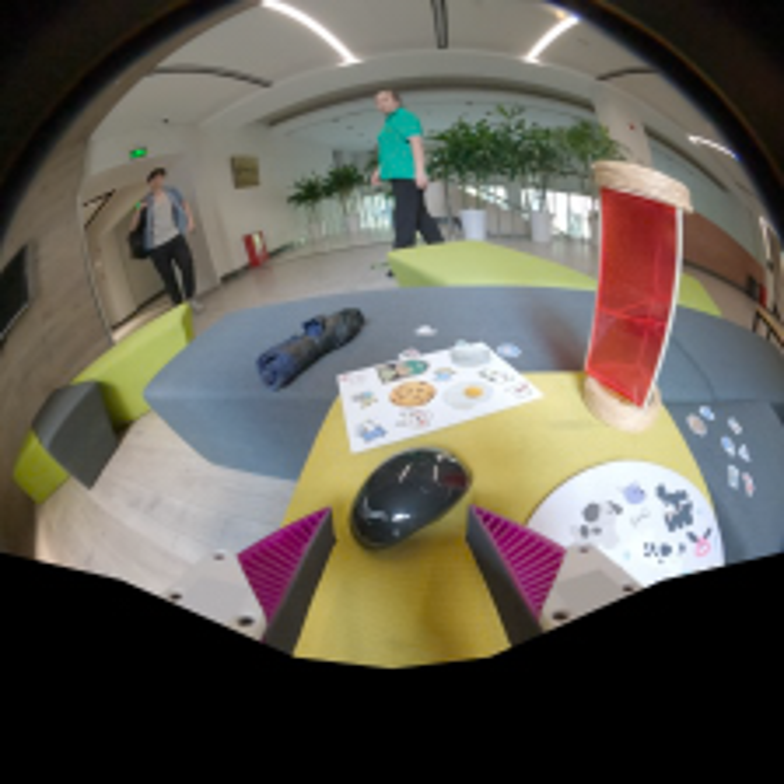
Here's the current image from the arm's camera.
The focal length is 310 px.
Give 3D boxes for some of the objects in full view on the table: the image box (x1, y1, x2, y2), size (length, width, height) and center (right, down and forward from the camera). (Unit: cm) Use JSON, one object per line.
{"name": "black computer mouse", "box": [350, 448, 469, 550], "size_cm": [9.3, 5.3, 3.0], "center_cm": [1.1, 8.1, 21.9]}

